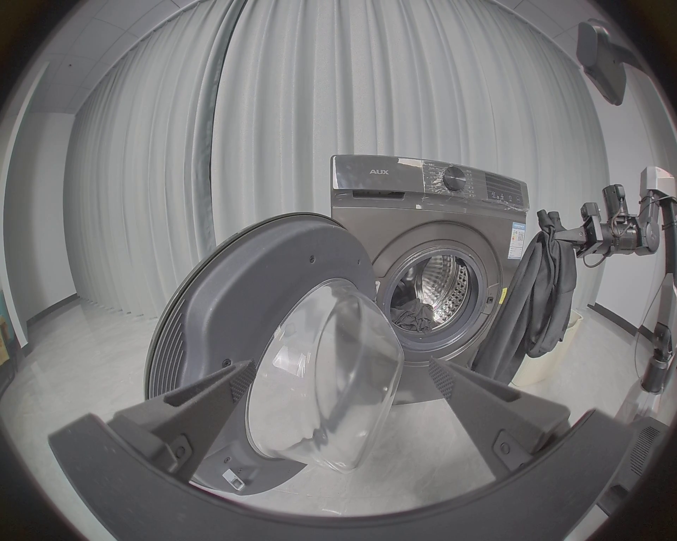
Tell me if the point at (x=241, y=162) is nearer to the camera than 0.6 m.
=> Nope
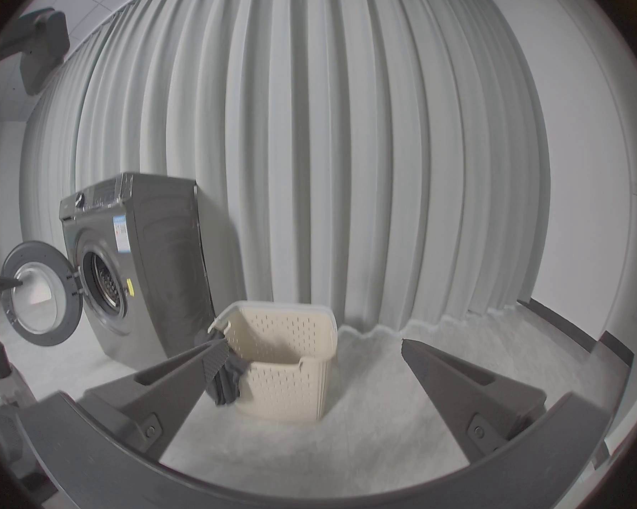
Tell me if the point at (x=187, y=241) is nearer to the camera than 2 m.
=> Yep
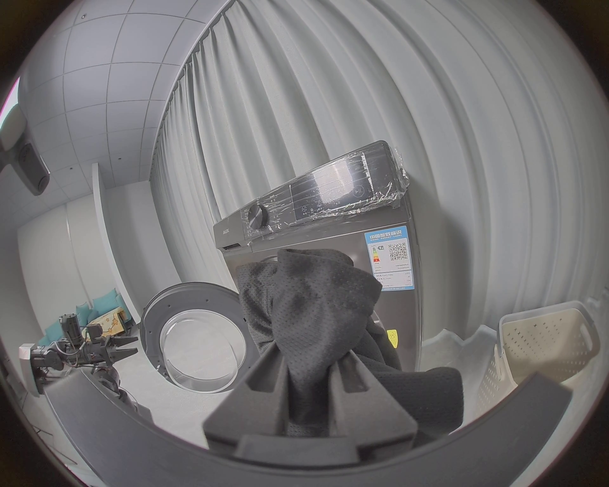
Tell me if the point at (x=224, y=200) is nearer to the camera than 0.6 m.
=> Nope
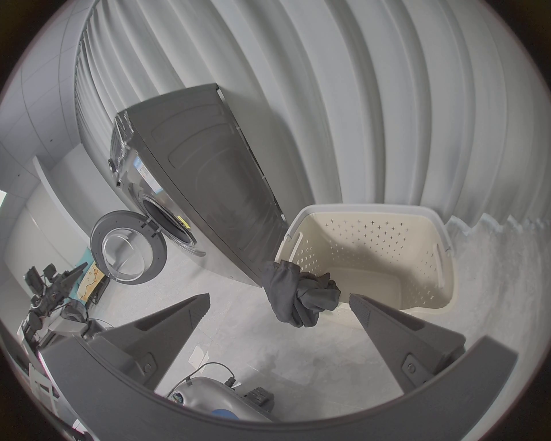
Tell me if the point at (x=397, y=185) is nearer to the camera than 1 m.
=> Yep
